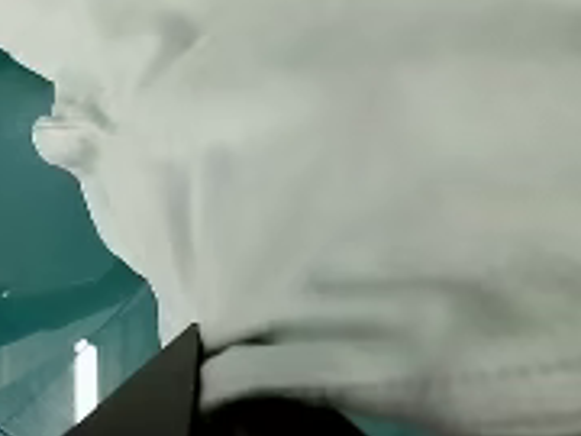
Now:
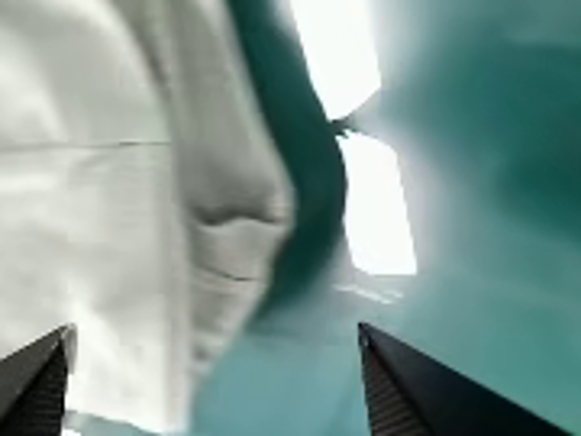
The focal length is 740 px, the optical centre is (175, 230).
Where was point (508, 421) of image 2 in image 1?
on the gripper
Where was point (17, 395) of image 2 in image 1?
on the gripper
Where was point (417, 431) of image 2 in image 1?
on the gripper
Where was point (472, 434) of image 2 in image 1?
on the gripper
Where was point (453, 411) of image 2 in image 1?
on the gripper
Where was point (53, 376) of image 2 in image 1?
on the gripper
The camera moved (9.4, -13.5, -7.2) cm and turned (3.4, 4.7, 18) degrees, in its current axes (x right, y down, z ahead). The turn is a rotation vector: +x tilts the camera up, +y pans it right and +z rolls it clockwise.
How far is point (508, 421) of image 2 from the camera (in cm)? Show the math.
Match in image 1: it moves with the camera, so can't triangulate
Estimated depth ~ 12.0 cm
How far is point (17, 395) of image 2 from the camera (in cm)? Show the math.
Match in image 1: it moves with the camera, so can't triangulate
Estimated depth ~ 12.9 cm
